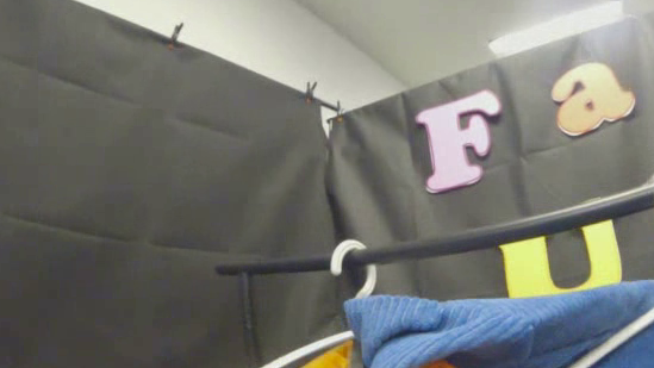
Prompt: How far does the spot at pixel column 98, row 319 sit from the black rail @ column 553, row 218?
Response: Roughly 34.4 inches in a straight line.

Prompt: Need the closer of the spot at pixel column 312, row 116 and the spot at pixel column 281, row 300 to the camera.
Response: Should be the spot at pixel column 281, row 300.

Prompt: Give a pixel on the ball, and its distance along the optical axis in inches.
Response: I can't find the ball in this picture.

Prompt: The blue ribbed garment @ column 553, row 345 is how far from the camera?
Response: Somewhere near 4.8 inches.

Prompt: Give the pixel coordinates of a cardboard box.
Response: I don't see a cardboard box.

